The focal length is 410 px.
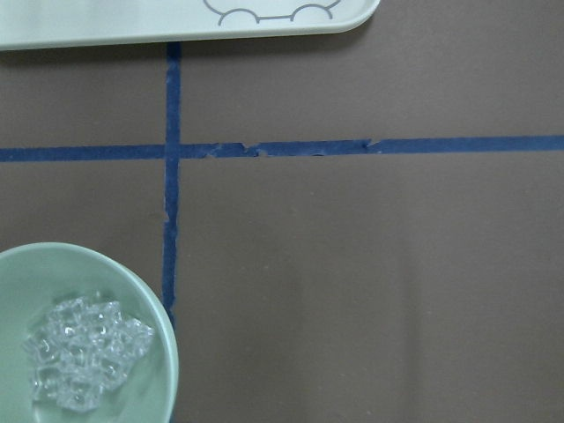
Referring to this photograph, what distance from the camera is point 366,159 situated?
267 mm

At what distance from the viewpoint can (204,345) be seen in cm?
25.9

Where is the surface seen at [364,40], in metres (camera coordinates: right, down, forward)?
(0.055, -0.115, 0.278)

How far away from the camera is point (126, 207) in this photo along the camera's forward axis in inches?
10.78

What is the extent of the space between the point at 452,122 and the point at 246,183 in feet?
0.46

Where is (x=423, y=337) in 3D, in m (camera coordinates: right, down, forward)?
(0.086, 0.078, 0.250)

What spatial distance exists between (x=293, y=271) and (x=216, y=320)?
0.06 metres

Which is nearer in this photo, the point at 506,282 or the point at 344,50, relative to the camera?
the point at 506,282

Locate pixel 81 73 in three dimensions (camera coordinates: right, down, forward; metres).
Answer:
(-0.143, -0.097, 0.288)

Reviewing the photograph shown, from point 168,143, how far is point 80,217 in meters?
0.08

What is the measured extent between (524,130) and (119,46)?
281 mm

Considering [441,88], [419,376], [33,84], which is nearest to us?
[419,376]

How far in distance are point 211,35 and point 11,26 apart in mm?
151

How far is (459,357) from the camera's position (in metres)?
0.25

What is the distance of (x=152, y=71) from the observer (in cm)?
28.5

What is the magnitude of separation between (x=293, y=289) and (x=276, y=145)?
0.10 m

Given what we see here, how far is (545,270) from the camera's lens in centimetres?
25.0

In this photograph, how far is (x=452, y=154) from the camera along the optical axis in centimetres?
26.3

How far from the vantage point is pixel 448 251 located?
256mm

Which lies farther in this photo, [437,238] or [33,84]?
[33,84]

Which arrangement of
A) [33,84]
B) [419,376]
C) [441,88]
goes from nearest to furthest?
[419,376] → [441,88] → [33,84]

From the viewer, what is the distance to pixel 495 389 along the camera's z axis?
243 mm

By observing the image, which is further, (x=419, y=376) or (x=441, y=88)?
(x=441, y=88)
